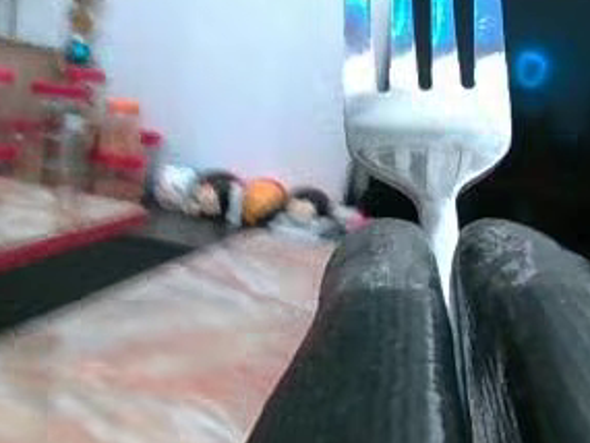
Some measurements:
I'm trying to figure out if the point at (574, 278) or the point at (205, 427) is closer to the camera. Which?
the point at (574, 278)
Does the point at (94, 205) appear deeper in the image than the point at (114, 427)? Answer yes or no.
yes
Is the point at (71, 352) nearer the camera than the point at (487, 230) is? Answer yes or no.
no
How far away from the viewer does the point at (131, 429) sit?
420 millimeters
If I drew a straight line from the point at (487, 230) to the point at (205, 427), how long would it be?
366 millimeters
